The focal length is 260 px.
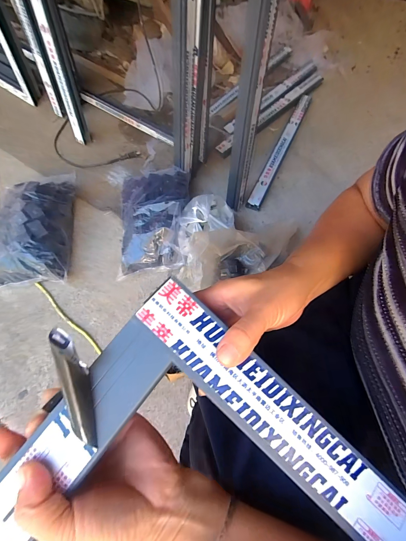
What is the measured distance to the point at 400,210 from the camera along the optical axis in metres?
0.20

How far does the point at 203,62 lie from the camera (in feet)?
2.29

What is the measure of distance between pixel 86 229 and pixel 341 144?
1.01m

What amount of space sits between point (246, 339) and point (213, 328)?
30 mm

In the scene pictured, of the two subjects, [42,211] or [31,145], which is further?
[31,145]

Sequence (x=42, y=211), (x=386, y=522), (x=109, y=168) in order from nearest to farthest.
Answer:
1. (x=386, y=522)
2. (x=42, y=211)
3. (x=109, y=168)

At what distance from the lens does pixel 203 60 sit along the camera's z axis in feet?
2.27

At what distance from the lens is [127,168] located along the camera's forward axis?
1.01 m

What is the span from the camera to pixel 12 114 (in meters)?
1.22

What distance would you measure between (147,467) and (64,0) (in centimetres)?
175.3

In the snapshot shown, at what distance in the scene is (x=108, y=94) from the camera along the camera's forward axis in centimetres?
120.0

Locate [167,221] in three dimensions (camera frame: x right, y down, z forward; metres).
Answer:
(-0.097, -0.144, 0.768)

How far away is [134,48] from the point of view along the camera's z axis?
1.29m

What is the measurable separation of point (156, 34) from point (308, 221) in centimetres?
126.6

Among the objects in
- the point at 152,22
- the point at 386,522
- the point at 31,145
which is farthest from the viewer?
the point at 152,22

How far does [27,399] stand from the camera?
737 mm

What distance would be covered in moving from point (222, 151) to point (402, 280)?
0.92 meters

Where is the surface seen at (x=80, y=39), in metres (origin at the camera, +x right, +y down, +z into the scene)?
(-0.600, -1.151, 1.305)

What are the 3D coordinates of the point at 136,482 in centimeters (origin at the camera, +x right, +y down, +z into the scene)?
(-4.9, 16.2, 21.9)

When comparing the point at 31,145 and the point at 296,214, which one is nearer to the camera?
the point at 296,214

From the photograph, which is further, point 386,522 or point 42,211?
point 42,211

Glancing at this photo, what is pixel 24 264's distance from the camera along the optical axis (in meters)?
0.79

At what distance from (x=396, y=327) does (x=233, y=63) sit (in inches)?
54.82
